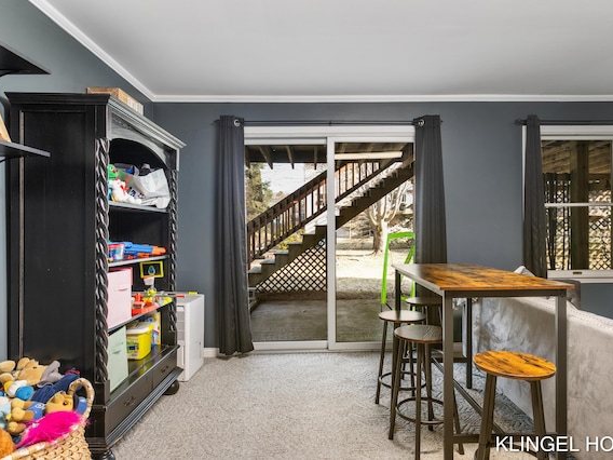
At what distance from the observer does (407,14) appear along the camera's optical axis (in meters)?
2.27

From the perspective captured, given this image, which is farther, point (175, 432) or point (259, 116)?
point (259, 116)

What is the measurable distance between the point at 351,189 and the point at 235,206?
228 centimetres

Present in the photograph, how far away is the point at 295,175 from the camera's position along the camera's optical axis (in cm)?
457

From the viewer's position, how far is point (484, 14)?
7.37 feet

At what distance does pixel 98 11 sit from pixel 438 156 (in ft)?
9.38

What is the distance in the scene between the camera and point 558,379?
65.8 inches

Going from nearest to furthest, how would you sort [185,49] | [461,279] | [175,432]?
[461,279]
[175,432]
[185,49]

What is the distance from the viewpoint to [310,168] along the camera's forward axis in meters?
4.56

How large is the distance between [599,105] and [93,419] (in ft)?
15.8

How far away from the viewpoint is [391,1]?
2.14 m

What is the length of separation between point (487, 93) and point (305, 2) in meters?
2.25

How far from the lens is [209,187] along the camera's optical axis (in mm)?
3776

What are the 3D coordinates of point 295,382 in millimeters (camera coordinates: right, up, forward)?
(-86, -1187, 3027)

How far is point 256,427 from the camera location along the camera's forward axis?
235 centimetres

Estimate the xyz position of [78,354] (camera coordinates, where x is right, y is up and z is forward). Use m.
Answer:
(-1.15, -0.63, 2.01)

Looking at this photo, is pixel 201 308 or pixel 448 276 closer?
pixel 448 276

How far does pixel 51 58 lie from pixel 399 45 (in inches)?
86.1

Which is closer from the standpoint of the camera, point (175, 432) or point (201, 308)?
point (175, 432)

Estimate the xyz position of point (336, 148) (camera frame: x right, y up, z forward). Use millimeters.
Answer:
(316, 860, 4092)

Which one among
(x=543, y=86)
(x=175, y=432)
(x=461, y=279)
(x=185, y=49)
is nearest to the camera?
(x=461, y=279)

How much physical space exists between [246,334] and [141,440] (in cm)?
145

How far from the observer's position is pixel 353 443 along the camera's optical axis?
215cm
